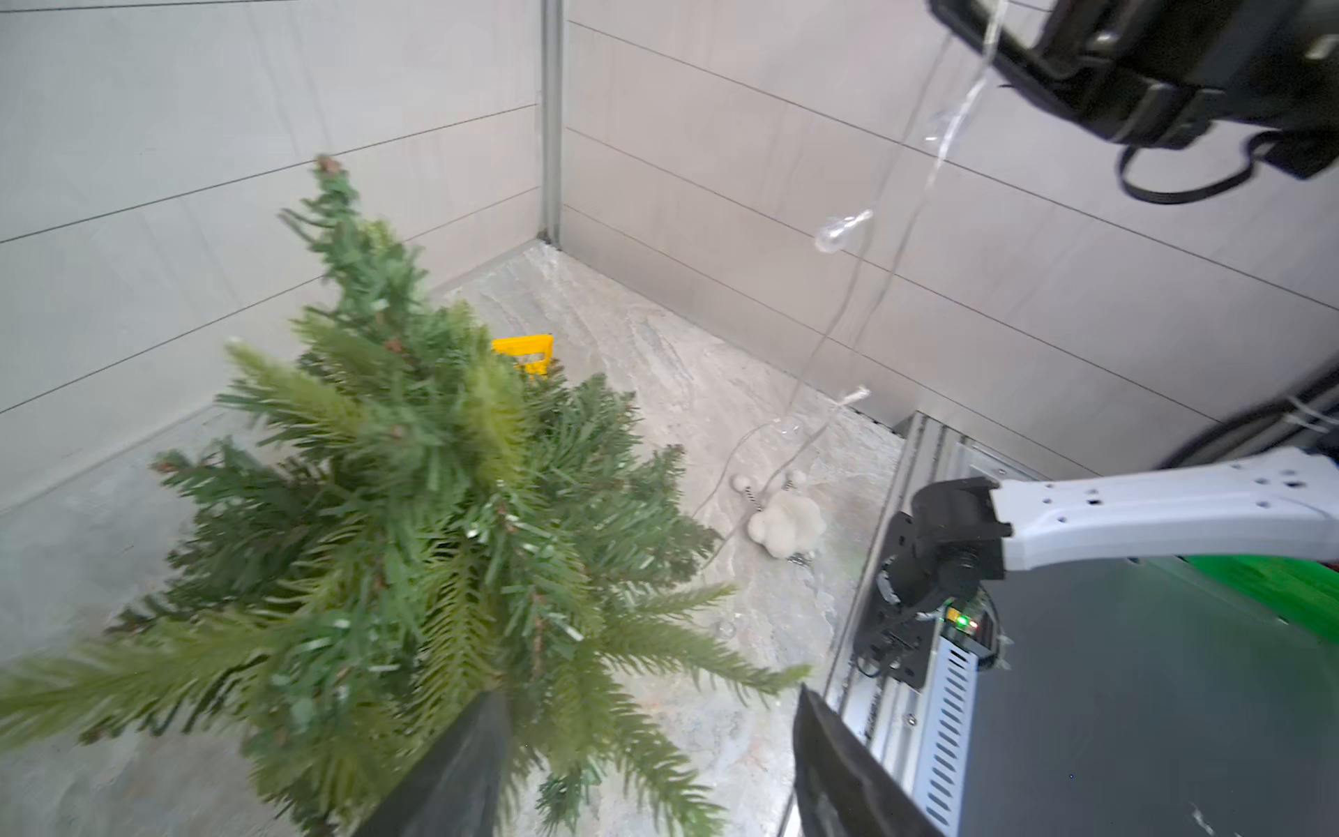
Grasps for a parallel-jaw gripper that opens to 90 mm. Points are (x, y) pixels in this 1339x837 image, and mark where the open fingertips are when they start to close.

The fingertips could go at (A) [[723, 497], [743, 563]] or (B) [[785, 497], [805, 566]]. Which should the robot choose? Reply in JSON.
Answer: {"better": "B", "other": "misses"}

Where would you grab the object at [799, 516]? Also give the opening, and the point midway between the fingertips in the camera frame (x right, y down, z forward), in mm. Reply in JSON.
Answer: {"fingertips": [[746, 515], [821, 546]], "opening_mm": 90, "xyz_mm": [155, 100, 543]}

